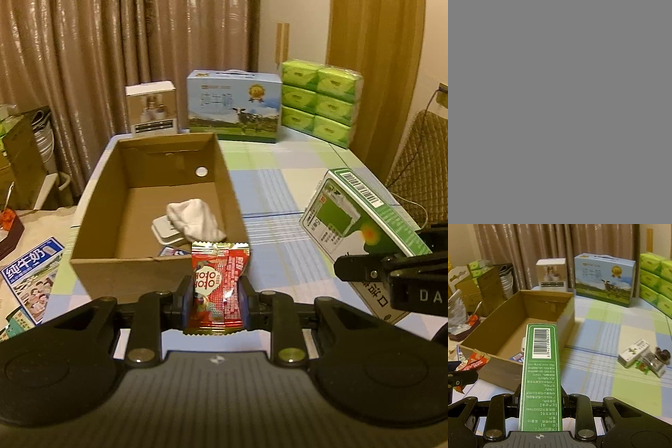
distance camera point column 533, row 376
1: 0.07 m 2: 0.11 m 3: 0.04 m 4: 0.05 m
2
how far away is point column 554, row 379 from the camera in this shot
1: 0.11 m 2: 0.04 m 3: 0.07 m
1
depth from camera for the checked tablecloth seen at column 635, row 394
1: 0.36 m 2: 0.22 m
1
